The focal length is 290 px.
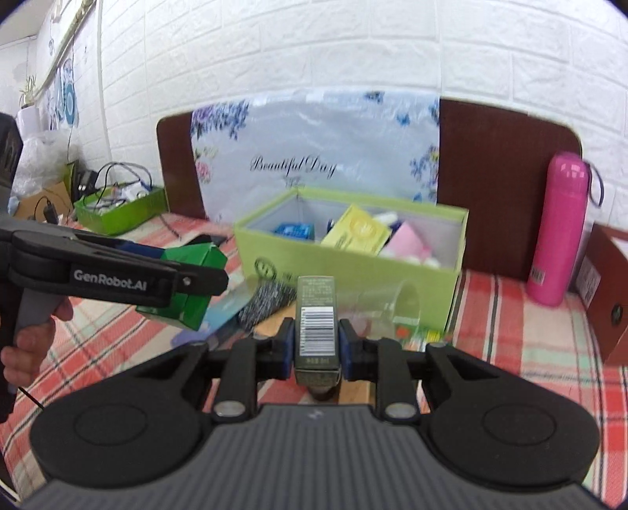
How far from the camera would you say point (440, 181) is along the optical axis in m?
0.370

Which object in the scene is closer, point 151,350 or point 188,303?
point 188,303

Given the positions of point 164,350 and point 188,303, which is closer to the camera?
point 188,303

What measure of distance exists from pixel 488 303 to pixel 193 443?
0.368 m

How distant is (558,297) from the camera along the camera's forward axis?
287mm

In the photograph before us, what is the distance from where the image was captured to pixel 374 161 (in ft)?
1.319

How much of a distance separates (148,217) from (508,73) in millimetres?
806

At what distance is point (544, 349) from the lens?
0.242 metres

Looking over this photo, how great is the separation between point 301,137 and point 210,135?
21.0 cm

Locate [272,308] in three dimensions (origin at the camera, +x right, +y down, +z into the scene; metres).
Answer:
(-0.047, 0.058, 0.313)

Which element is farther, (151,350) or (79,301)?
(79,301)

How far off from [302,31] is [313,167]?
0.775 ft

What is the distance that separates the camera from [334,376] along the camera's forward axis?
0.392ft

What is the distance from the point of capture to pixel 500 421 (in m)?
0.045

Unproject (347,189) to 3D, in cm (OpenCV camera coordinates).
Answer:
(4.9, -10.2, 44.1)

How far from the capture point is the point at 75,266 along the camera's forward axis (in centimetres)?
8.7

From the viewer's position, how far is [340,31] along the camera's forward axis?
34.5cm
